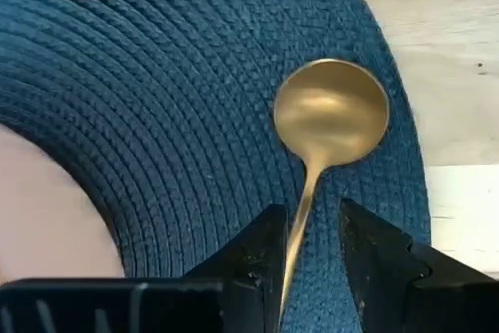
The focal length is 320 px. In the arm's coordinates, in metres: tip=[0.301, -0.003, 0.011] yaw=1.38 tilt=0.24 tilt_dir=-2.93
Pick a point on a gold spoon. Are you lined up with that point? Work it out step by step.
Gold spoon: pixel (323, 132)
Where the gripper would land: (317, 194)
Offset right in the image ≈ 0.002 m
Offset up in the image ≈ 0.026 m
Image right, in the arm's axes = (cos(yaw), sin(yaw)) = (cos(1.38), sin(1.38)) = (0.190, 0.982)
Image up, in the arm's axes = (-sin(yaw), cos(yaw)) = (-0.982, 0.190)
Move = offset right × image right + offset up × image up = 0.002 × (0.190, 0.982) + 0.026 × (-0.982, 0.190) = (-0.025, 0.007) m
Goal = tip + move = (0.301, -0.003) + (-0.025, 0.007) = (0.276, 0.004) m
Distance to move = √((-0.025)² + 0.007²) = 0.026 m
Lined up (within 0.02 m)? 0.026 ≥ 0.02, so no
